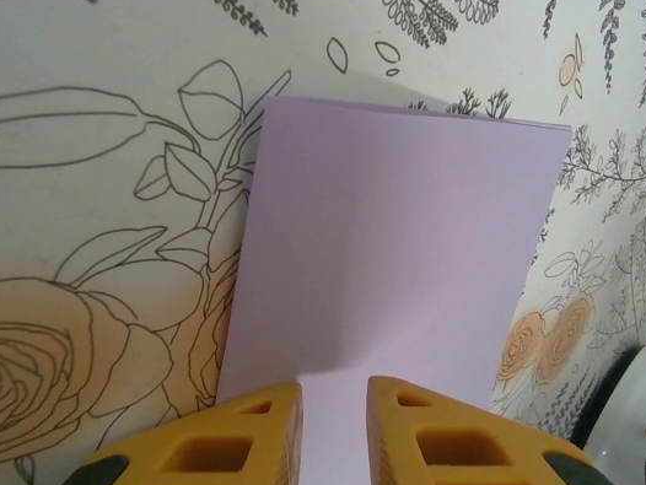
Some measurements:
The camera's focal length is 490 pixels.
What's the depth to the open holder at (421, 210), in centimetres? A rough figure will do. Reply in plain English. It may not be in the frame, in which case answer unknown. unknown
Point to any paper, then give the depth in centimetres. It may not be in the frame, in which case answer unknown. (403, 247), 10 centimetres
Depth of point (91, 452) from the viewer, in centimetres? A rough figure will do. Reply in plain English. Point (91, 452) lies at roughly 7 centimetres from the camera.
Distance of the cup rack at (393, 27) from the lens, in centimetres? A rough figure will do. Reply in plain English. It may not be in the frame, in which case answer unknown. unknown
